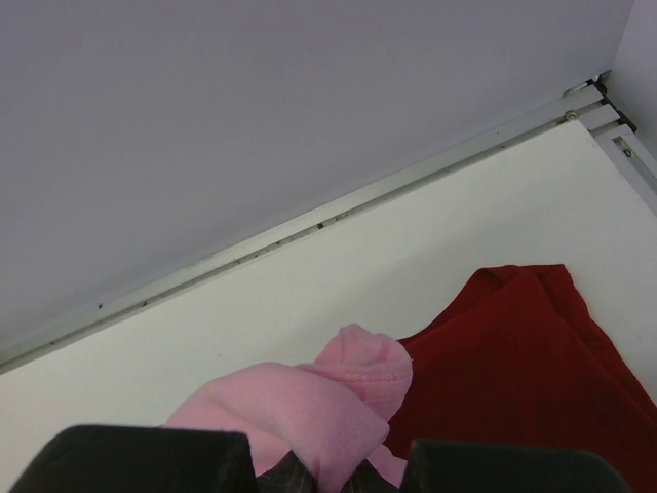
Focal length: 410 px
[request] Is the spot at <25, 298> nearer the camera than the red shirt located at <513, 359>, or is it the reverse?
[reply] red shirt located at <513, 359>
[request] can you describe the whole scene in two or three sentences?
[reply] the view looks at a white surface bordered by a metal rail, with a plain greyish panel beyond it. two dark gripper fingers at the bottom are holding some bunched-up pink fabric. a folded deep red fabric item sits to the right.
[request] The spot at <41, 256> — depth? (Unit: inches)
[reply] 19.3
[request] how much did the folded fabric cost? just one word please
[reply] unknown
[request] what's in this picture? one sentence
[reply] a gripper is pinching a piece of pink cloth above a white surface, with a folded dark red cloth lying next to it.
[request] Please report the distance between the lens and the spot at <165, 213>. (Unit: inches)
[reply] 18.6
